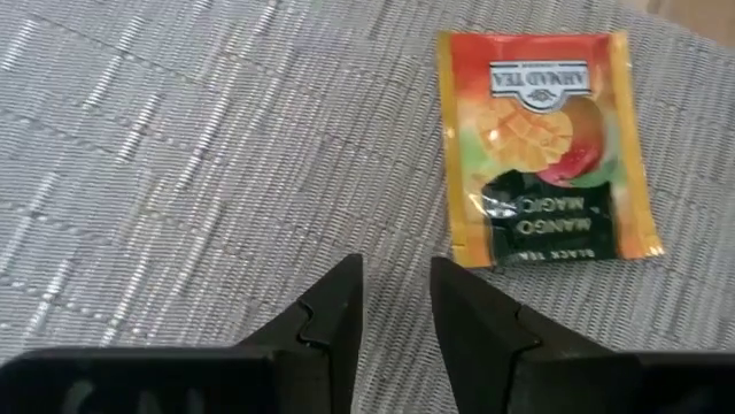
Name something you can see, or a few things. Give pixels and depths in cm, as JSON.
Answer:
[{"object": "orange sachet", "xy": [546, 151], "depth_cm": 11.9}]

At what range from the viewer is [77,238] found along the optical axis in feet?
0.354

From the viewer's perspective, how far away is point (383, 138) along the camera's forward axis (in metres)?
0.118

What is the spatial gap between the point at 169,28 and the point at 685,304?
18.9 centimetres

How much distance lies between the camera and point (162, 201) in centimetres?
11.1

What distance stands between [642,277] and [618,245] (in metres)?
0.014

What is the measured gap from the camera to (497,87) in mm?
121

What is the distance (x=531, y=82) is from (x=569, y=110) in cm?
1.6

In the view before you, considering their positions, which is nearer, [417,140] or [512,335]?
[512,335]

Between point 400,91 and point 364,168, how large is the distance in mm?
28

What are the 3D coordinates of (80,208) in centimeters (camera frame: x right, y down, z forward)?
(-8.6, 0.0, 10.9)

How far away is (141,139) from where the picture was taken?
0.370ft

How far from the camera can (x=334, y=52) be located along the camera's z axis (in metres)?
0.121

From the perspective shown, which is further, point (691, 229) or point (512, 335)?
point (691, 229)

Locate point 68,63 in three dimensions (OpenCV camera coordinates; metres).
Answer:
(-0.093, -0.045, 0.114)

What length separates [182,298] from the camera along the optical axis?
4.26 inches

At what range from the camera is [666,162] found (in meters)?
0.125
